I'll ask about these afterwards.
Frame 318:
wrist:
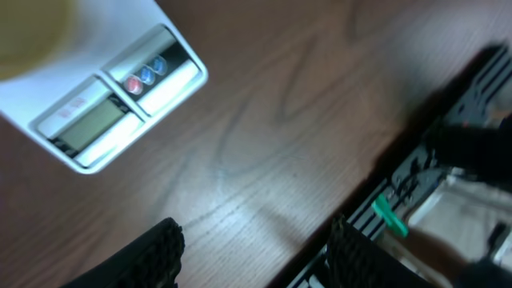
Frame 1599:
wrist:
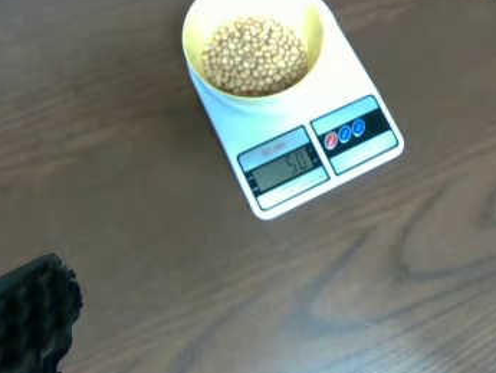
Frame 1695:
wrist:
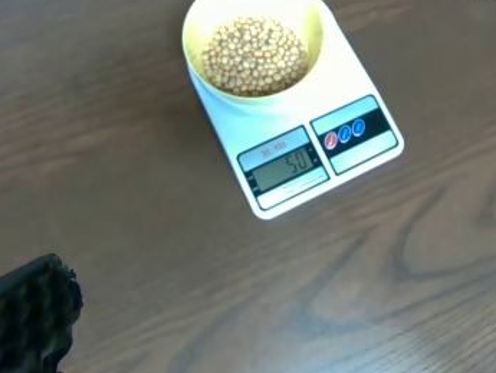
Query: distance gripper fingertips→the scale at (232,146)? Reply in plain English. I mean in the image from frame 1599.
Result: The distance separating the scale at (232,146) from the fingertips is 12.8 in.
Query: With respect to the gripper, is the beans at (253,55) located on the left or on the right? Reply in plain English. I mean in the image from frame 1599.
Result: For alignment with the beans at (253,55), the direction of travel is left.
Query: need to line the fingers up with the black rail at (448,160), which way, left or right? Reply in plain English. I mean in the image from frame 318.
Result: To center on the black rail at (448,160), the arm must translate right.
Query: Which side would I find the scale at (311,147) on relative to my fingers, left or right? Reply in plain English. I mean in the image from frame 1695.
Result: In the photo, the scale at (311,147) is found to the right of the gripper.
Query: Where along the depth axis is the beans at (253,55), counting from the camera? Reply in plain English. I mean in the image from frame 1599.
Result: The camera is separated from the beans at (253,55) by 16.4 in.
